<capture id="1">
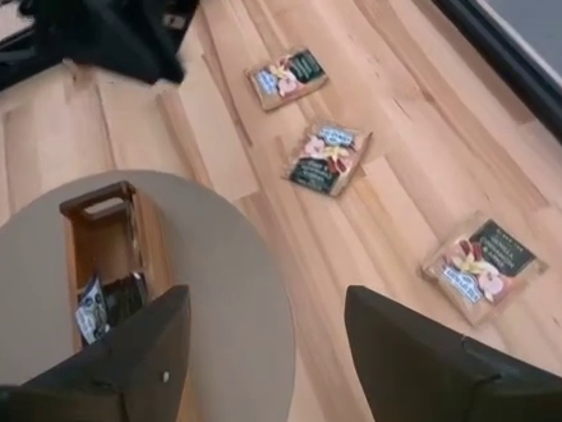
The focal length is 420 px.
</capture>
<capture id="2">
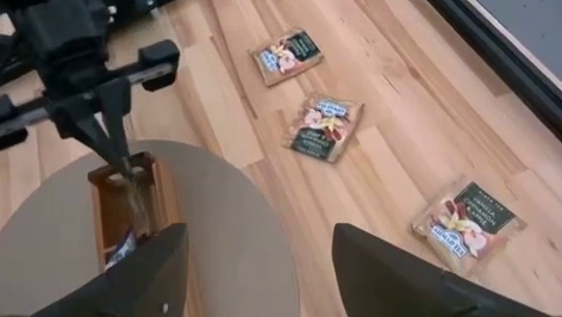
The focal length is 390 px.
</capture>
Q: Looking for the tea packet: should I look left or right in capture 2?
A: right
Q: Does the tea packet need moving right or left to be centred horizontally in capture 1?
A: left
